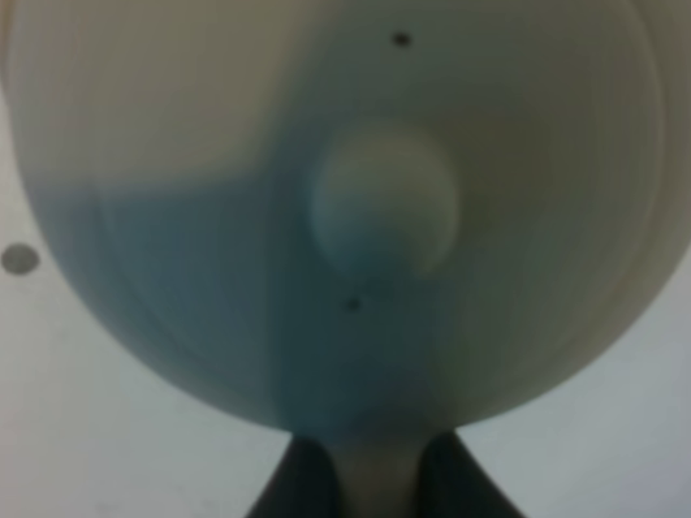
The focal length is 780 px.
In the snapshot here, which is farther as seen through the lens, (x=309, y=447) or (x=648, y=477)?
(x=648, y=477)

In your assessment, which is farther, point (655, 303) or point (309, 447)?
point (655, 303)

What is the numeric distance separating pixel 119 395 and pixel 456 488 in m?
0.094

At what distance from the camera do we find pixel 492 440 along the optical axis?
190mm

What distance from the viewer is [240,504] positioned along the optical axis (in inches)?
7.14

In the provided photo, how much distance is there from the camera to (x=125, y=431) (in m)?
0.168

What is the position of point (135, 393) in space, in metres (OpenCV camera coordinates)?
(-0.044, 0.028, 0.164)

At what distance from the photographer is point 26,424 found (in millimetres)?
165

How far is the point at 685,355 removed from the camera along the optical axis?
0.604 ft

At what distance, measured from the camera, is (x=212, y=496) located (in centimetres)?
18.0

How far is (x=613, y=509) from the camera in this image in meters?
0.201

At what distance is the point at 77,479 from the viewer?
0.568ft

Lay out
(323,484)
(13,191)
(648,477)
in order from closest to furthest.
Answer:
(323,484) → (13,191) → (648,477)

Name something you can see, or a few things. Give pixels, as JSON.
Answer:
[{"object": "teapot", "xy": [350, 134]}]

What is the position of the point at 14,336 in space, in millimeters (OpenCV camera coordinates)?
(-65, 15, 155)

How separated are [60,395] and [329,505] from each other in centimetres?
9.0

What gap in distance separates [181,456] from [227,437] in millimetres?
11
